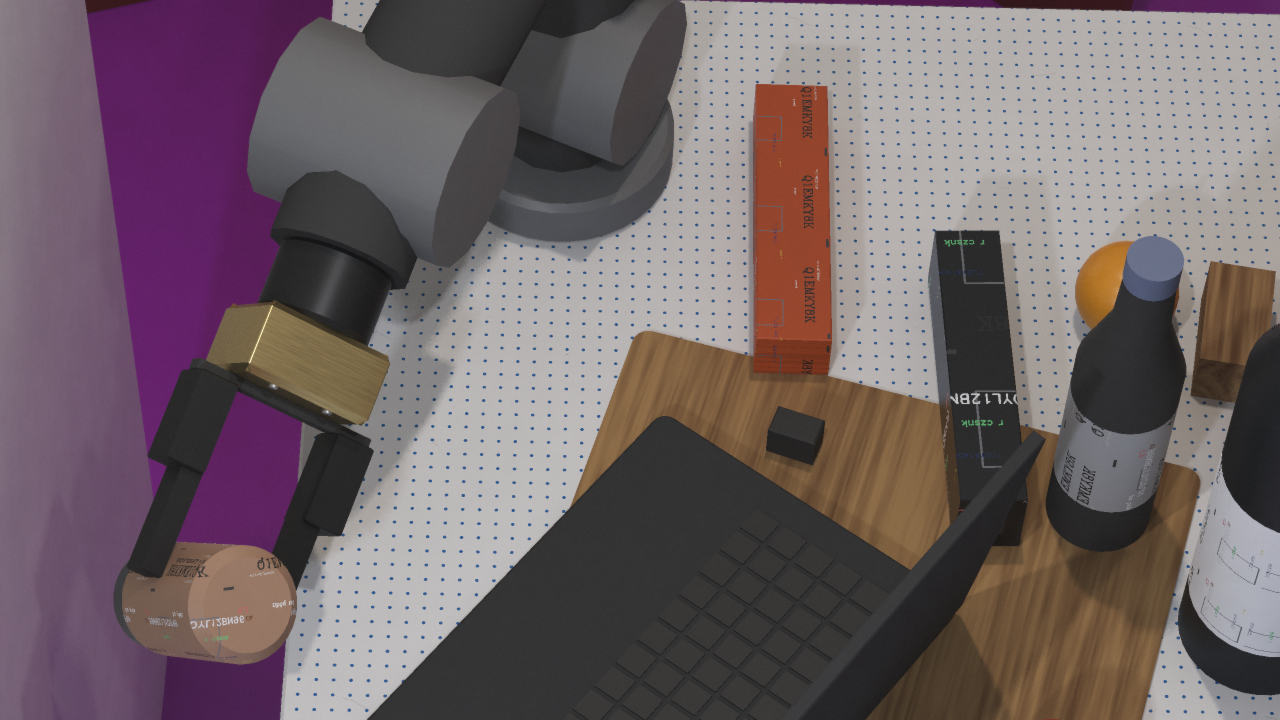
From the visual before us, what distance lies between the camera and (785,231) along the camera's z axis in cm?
216.2

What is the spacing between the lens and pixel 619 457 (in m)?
2.090

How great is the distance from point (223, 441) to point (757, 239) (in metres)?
0.983

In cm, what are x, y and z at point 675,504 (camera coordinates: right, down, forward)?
(2.0, 8.2, 207.1)

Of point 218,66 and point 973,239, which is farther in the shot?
point 218,66

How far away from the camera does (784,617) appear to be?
202.8 centimetres

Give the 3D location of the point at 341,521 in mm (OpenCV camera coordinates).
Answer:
(-159, 86, 1958)

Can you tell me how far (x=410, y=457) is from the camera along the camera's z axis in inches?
82.74

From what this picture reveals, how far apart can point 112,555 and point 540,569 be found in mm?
590

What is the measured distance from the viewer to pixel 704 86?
2.275 m

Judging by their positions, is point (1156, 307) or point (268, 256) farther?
point (268, 256)

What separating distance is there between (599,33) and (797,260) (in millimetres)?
179

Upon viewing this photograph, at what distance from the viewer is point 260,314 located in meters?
1.930

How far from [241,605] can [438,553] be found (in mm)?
205

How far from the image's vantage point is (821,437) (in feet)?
6.900

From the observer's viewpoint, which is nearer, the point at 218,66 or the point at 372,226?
the point at 372,226

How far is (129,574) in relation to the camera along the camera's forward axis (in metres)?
1.948
